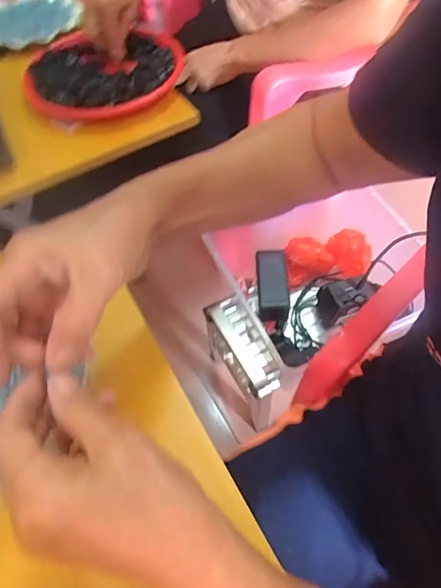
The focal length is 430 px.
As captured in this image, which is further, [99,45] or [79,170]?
[99,45]

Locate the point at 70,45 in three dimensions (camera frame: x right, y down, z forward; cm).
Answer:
(-25.3, -41.8, 73.0)

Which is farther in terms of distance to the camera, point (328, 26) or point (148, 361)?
point (328, 26)

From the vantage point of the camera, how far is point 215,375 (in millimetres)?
945

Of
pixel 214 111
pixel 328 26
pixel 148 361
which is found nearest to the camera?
pixel 148 361

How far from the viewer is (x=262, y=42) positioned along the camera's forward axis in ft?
2.36

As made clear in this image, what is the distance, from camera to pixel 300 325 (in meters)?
0.75

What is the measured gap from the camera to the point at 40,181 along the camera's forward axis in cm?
57.3

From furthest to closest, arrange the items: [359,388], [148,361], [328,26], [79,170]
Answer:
[328,26]
[79,170]
[359,388]
[148,361]

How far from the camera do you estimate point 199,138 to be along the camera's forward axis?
79.9 centimetres

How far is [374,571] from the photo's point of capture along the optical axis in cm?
39.5

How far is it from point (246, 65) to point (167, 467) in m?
0.73

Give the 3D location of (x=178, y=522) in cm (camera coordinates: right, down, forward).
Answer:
(-1.9, 10.3, 19.5)

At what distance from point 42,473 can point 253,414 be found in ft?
2.38

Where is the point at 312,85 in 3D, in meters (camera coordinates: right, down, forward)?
(0.148, -0.337, 0.700)

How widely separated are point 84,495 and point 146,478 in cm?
2.8

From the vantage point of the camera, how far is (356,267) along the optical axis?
753mm

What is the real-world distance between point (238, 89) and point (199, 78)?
0.239 feet

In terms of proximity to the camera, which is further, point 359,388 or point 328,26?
point 328,26

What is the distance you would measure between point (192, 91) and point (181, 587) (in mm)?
777

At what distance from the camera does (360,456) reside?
1.277 ft

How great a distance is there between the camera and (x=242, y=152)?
14.05 inches

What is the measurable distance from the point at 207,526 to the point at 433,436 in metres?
0.25
